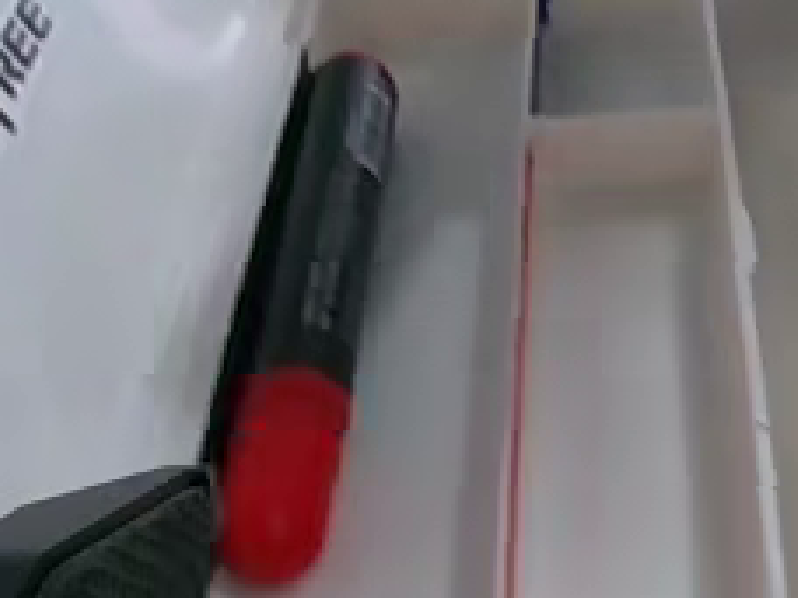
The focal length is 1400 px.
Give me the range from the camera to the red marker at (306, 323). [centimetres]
21.1 cm

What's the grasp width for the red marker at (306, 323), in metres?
0.015 m

